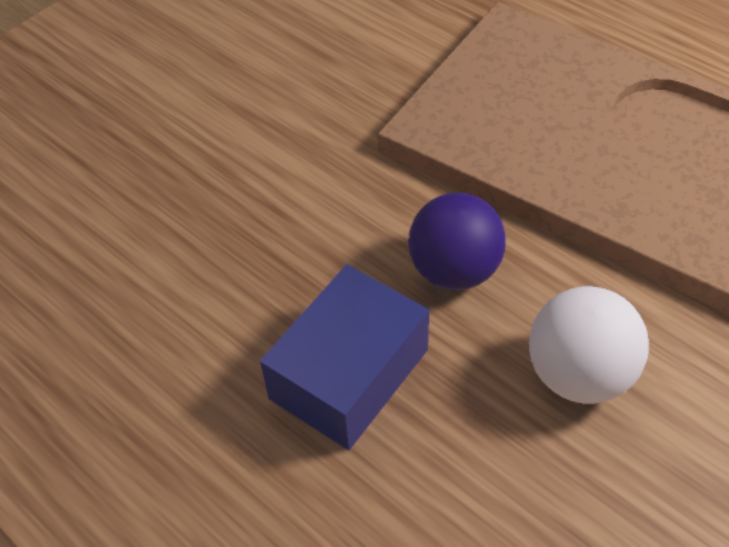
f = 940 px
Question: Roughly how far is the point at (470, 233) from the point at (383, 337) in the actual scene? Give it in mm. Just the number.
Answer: 55

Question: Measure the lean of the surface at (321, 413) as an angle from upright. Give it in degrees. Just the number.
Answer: 0

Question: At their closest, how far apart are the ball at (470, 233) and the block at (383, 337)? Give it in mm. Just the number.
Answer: 20

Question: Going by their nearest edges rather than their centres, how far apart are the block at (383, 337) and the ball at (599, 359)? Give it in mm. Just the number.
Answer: 38

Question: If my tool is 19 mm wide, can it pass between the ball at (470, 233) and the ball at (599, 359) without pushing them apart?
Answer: Yes.

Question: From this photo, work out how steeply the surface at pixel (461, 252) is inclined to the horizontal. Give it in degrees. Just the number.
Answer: 51

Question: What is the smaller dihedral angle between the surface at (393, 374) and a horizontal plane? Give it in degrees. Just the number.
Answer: 90

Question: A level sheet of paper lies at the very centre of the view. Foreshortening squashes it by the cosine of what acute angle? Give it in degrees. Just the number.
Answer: 37

